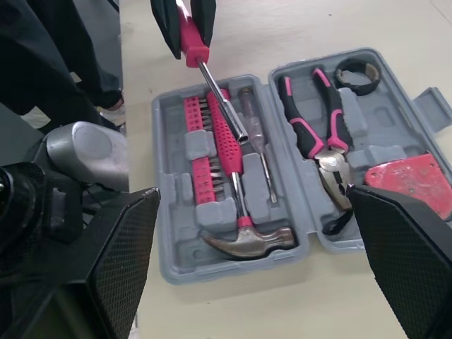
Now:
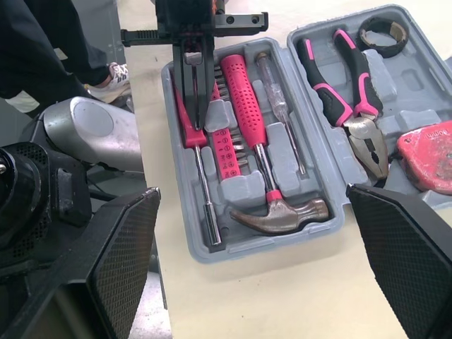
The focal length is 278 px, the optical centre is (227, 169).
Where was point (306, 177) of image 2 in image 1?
[276, 206]
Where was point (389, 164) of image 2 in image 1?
hidden
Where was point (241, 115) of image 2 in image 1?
[220, 145]
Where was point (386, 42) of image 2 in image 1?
[361, 81]
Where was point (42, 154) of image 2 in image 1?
[40, 174]
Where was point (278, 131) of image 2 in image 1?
[253, 161]
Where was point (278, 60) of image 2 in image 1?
[258, 95]
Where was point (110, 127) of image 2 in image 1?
[108, 150]
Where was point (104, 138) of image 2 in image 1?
[102, 160]
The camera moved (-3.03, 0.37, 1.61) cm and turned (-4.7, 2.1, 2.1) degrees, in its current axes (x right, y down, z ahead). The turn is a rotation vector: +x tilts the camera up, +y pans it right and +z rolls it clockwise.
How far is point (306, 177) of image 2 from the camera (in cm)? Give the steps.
Match in image 1: (276, 206)
Lens distortion: small
Corrected for the turn = (276, 206) rotated by (4.7, -2.1, -2.1) degrees = (266, 181)
Disparity in x = 266 − 306 = -40 px
Pixels from centre = 266 − 227 = 39 px
Depth = (focal length × move right − pixels from centre × move ahead) / disparity = (278 × (-3.03) − 39 × 1.61) / (-40) = (-842.34 − 62.79) / (-40) = -905.13 / (-40) = 22.6 cm
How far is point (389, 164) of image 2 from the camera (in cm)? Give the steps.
Match in image 1: hidden, so can't triangulate
Depth ≈ 22.5 cm
